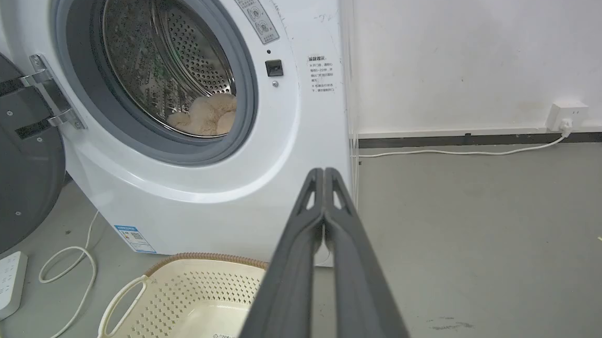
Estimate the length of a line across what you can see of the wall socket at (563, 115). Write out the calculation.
Actual size ≈ 11.4 cm
Edge pixels: (549, 115), (587, 115)
Size in the image = 587 − 549 = 38 px
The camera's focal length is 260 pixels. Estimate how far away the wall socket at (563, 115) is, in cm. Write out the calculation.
Distance from the camera = focal length × actual size ÷ size in the image = 260 × 11.4 ÷ 38 = 78.0 cm
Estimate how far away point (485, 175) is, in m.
0.797
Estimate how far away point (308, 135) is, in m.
0.385
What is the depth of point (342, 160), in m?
0.403
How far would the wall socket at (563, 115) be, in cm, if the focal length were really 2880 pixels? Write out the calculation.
Distance from the camera = focal length × actual size ÷ size in the image = 2880 × 11.4 ÷ 38 = 864.0 cm
